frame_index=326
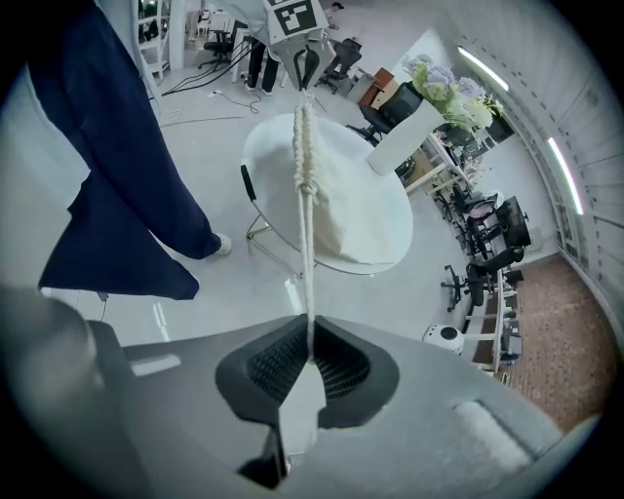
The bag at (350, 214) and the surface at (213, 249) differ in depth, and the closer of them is the bag at (350, 214).
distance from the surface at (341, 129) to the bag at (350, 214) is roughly 35.9 cm
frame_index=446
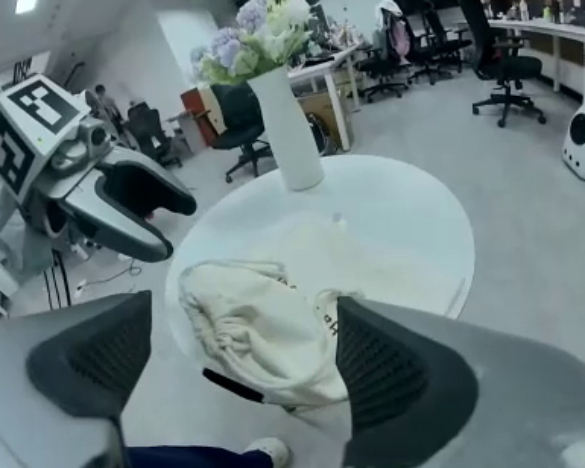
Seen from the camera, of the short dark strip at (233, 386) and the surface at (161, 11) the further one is the surface at (161, 11).
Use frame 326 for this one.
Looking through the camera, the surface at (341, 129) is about 42.2 cm away.
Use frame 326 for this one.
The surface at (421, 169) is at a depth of 140.7 cm.
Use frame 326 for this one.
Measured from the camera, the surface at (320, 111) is 165.6 cm away.
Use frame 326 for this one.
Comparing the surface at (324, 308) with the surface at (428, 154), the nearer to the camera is the surface at (324, 308).
